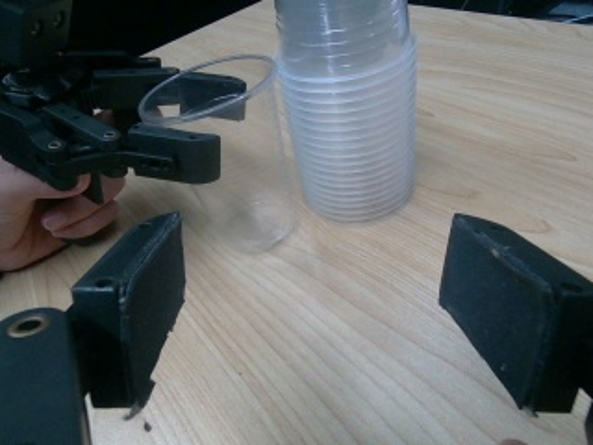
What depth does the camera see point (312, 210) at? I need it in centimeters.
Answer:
25.6 cm
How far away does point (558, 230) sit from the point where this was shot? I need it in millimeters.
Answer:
215 mm
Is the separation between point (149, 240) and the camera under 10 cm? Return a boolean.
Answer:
True
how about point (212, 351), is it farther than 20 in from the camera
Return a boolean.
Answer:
False
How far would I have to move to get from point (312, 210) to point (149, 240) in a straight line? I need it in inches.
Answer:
7.0 in
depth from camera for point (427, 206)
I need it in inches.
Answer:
9.5 in
